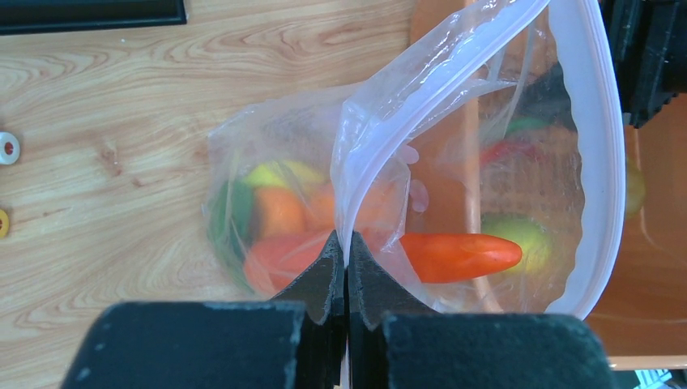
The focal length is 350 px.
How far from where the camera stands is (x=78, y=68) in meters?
0.320

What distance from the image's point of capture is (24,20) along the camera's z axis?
0.304 metres

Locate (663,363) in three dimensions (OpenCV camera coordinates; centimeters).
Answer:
(20.3, 10.7, 22.4)

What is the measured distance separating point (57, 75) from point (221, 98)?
0.472 feet

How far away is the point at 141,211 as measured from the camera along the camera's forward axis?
31.8 cm

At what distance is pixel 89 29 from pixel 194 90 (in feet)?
0.351

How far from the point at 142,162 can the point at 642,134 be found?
51.9cm

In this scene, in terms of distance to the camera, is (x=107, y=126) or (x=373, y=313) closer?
(x=373, y=313)

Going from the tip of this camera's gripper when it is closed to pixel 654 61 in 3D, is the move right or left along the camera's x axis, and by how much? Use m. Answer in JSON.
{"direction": "right", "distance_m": 0.192}

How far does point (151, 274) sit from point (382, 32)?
13.54 inches

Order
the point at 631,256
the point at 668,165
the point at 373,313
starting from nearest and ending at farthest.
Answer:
the point at 373,313 < the point at 668,165 < the point at 631,256

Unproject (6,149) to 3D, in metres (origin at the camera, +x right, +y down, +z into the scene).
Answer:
(-0.289, -0.041, 0.291)

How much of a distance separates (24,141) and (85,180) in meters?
0.060

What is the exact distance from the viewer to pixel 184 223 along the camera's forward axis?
325mm

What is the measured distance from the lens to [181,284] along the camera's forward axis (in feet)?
1.043

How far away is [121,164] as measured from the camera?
1.046ft

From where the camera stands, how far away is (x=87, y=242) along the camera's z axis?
30.6cm

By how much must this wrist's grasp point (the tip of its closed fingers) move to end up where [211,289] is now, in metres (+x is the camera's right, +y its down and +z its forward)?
(-0.127, 0.068, 0.174)

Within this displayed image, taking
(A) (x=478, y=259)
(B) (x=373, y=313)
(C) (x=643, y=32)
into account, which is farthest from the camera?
(C) (x=643, y=32)

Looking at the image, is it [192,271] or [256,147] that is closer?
[192,271]

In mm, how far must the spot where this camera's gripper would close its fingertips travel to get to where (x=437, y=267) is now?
47

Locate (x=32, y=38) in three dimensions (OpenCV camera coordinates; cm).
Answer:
(-28.9, -14.5, 31.5)

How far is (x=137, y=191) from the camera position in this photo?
319 mm

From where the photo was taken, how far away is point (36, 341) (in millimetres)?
289

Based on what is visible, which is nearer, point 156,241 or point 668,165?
point 156,241

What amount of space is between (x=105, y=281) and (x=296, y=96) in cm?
24.7

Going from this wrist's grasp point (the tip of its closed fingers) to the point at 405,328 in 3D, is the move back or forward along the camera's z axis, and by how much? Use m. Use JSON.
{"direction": "back", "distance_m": 0.116}
